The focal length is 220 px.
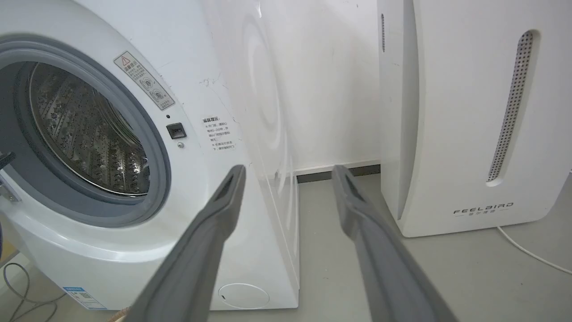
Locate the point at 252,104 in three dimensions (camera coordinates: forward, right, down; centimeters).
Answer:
(35.9, -5.1, -8.9)

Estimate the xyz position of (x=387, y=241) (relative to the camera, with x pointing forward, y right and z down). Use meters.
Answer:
(0.072, 0.034, 0.027)

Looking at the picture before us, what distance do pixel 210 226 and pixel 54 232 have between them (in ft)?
2.002

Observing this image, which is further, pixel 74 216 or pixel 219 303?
pixel 219 303

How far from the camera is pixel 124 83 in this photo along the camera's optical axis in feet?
0.936

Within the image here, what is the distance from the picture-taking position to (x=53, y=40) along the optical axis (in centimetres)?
26.5

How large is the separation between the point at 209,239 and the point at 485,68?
0.497 meters

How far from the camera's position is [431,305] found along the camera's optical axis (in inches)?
2.12

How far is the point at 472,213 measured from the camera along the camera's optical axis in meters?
0.534

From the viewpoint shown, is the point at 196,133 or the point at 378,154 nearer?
the point at 196,133

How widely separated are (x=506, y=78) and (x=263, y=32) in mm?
552

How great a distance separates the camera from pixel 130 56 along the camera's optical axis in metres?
0.267

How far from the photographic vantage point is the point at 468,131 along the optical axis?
416 millimetres

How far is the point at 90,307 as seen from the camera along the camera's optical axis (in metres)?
0.587

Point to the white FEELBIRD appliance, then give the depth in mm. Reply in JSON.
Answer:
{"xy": [468, 112], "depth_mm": 397}

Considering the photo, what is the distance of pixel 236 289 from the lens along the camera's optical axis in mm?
473

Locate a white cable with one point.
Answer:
[532,254]

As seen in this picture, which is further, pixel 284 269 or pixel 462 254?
pixel 462 254

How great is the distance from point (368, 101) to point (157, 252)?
0.740 metres
